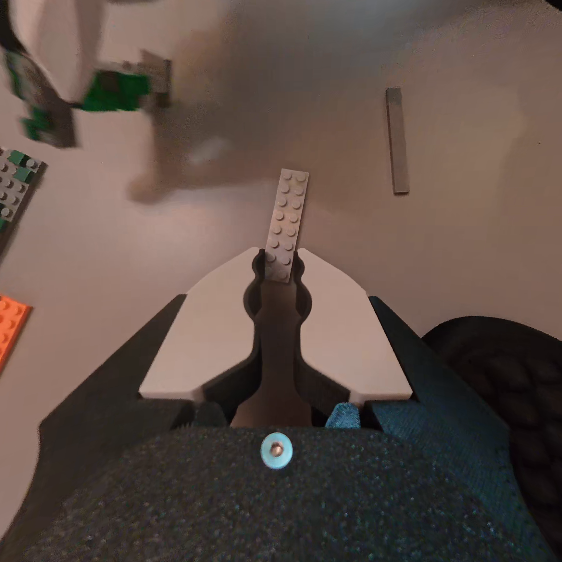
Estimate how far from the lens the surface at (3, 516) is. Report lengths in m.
I'd estimate 0.14 metres.
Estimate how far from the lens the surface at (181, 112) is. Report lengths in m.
I'd estimate 0.16 metres.
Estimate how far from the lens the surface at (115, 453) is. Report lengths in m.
I'd estimate 0.05 metres.
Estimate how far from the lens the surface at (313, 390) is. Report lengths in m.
I'd estimate 0.07 metres.
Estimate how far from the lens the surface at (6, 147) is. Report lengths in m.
I'd estimate 0.16 metres.
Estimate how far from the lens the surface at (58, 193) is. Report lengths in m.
I'd estimate 0.16 metres.
